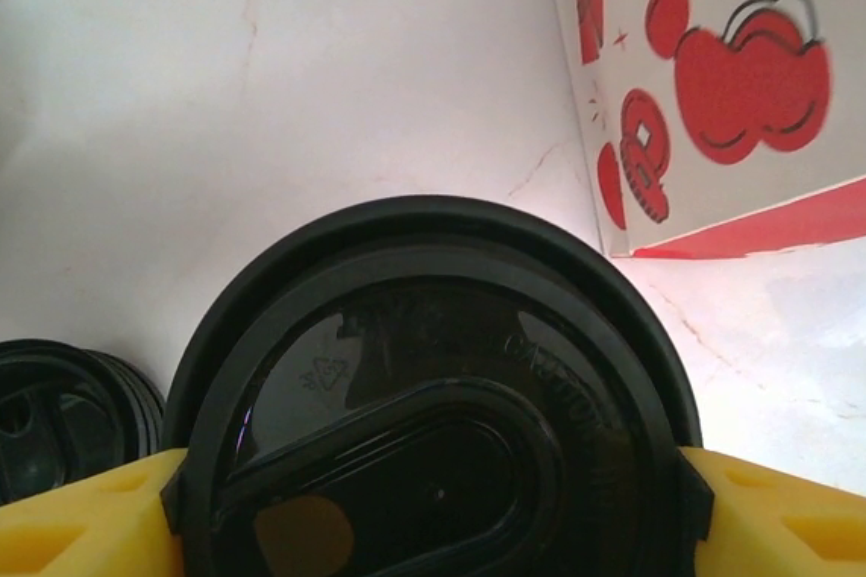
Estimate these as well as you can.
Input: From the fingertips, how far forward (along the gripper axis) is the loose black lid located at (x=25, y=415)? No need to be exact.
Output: Approximately 0.11 metres
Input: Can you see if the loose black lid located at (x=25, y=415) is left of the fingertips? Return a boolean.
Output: True
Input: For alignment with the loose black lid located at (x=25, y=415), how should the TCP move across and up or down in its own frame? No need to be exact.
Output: 0.16 metres to the left, 0.08 metres down
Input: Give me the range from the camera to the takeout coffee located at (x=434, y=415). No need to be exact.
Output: Approximately 0.09 metres
